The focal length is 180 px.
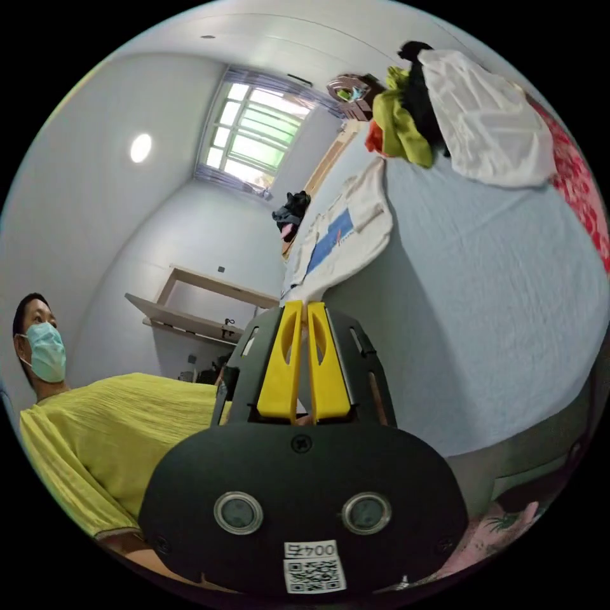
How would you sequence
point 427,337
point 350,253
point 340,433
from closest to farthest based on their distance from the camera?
point 340,433 < point 427,337 < point 350,253

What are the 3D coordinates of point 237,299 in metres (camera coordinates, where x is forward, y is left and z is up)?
(2.995, 1.225, 0.159)

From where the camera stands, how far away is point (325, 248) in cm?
68.3

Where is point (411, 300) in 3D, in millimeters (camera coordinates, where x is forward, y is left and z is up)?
(288, -189, 15)

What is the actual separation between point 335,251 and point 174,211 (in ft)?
13.094

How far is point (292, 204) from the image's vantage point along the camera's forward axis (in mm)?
2451

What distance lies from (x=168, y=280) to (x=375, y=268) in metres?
3.036

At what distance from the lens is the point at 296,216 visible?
2425 mm

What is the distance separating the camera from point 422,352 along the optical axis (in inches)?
9.53

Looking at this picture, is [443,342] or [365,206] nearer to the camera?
[443,342]

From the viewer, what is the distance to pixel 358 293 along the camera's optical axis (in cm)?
42.8

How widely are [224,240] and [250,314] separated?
1504mm

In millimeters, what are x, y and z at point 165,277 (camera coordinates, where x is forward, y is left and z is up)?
(2234, 2224, 478)

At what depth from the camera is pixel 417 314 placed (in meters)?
0.270

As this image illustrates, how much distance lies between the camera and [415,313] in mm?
274

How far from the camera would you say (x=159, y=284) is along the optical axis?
7.208ft

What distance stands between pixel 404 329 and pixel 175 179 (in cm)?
480.7

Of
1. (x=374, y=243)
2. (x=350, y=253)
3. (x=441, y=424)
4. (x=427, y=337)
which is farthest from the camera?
(x=350, y=253)

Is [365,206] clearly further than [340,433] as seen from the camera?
Yes

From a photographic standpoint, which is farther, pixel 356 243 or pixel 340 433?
pixel 356 243

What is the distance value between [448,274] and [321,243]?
1.852ft

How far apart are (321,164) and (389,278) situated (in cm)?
319.4

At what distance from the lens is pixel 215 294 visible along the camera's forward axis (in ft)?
9.499
